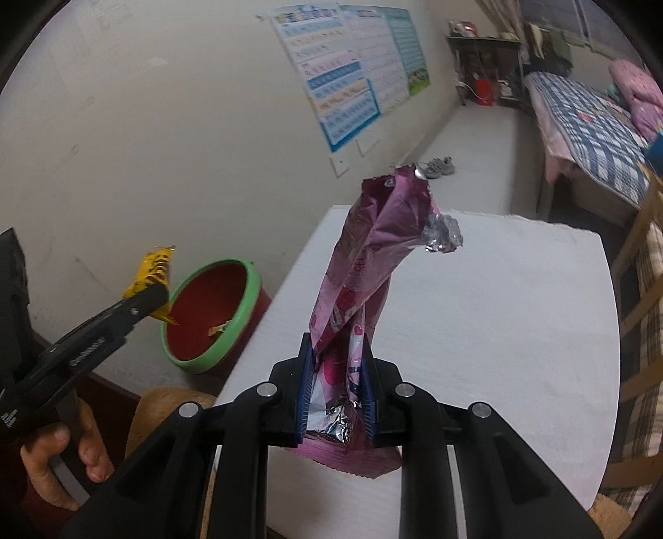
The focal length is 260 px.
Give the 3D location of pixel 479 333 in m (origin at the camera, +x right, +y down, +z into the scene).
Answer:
(0.178, 0.065, 0.267)

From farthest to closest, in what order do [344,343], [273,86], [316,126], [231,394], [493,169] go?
[493,169]
[316,126]
[273,86]
[231,394]
[344,343]

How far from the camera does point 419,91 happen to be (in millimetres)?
1173

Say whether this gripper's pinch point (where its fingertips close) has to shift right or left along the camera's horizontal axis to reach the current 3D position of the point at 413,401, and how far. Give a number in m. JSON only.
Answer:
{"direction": "right", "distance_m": 0.024}

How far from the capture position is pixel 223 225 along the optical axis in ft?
2.057

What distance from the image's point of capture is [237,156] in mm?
584

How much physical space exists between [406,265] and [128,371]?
72.5cm

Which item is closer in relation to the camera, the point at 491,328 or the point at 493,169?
the point at 491,328

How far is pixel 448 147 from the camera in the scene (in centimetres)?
134.8

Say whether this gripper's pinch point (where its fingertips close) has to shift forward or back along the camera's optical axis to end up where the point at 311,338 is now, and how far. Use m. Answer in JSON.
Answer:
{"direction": "back", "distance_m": 0.019}

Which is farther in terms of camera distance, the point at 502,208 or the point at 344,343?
the point at 502,208

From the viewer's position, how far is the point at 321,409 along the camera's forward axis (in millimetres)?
97

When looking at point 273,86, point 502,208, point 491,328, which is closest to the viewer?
point 491,328

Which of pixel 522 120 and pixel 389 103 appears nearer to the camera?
pixel 389 103

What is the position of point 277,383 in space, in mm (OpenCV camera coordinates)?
(-20, 37, 85)

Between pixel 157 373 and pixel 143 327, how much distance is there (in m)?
0.156

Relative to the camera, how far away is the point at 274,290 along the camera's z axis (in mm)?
835

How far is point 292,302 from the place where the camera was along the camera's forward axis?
398 mm

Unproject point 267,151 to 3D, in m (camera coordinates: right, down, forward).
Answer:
(-0.185, -0.368, 0.649)

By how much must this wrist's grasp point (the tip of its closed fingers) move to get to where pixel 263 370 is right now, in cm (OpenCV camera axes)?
(-10.0, 9.3, 21.1)

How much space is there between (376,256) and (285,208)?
2.374 ft

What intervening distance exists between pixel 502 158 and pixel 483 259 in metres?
1.317

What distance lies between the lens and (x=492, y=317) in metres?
0.271

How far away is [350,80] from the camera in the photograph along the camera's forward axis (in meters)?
0.771

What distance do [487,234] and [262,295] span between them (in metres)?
0.383

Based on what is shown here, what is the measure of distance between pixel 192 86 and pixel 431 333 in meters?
0.707

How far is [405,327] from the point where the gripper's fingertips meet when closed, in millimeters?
204
